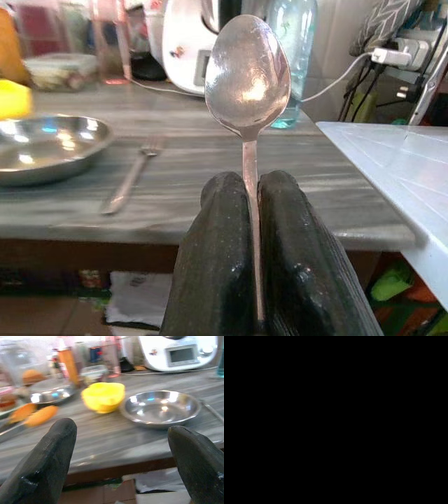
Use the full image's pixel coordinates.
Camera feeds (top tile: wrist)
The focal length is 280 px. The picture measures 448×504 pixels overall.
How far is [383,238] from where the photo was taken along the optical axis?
233mm

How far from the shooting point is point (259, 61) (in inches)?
4.88

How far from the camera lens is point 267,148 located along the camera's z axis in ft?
1.266

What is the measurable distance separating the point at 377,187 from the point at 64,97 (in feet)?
1.882

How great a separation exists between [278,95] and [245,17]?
1.58 inches

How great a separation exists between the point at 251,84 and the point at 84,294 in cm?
108.2

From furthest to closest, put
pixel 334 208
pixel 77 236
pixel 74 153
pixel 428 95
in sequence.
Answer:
1. pixel 428 95
2. pixel 74 153
3. pixel 334 208
4. pixel 77 236

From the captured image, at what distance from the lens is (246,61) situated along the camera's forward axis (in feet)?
0.409

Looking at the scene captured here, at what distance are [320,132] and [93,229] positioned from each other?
366 mm

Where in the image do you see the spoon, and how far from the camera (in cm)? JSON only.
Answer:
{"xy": [247, 70], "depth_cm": 12.4}

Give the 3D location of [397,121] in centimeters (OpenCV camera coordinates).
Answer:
(36.9, -8.9, 59.0)

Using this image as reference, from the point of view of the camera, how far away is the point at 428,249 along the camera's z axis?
23.6cm

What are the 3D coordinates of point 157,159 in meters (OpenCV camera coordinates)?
(-0.078, -0.004, 0.335)

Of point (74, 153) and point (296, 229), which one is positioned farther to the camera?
point (74, 153)

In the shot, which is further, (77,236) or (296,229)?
(77,236)

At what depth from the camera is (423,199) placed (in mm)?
290

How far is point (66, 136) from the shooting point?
342 mm

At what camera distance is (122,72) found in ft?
2.336
